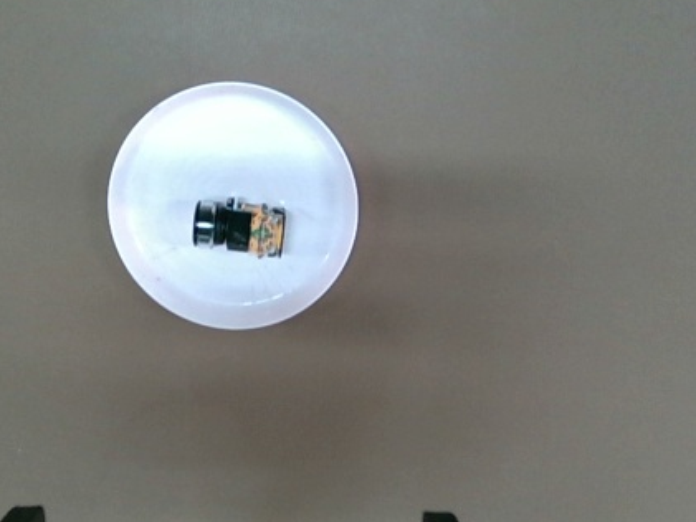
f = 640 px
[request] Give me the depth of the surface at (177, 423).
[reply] About 533 mm.
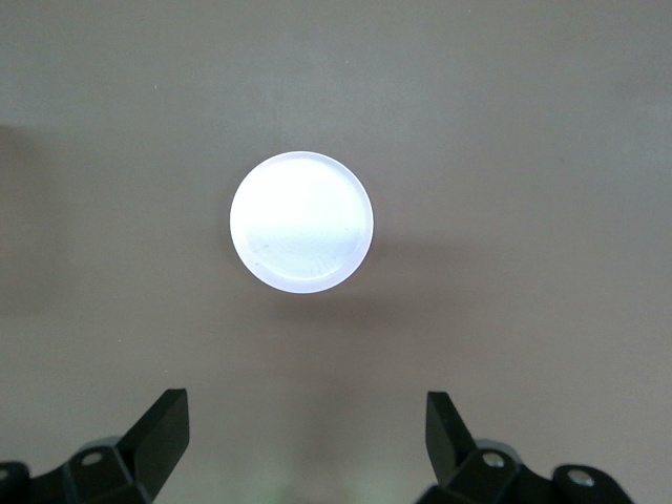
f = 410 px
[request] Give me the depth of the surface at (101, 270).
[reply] About 552 mm.
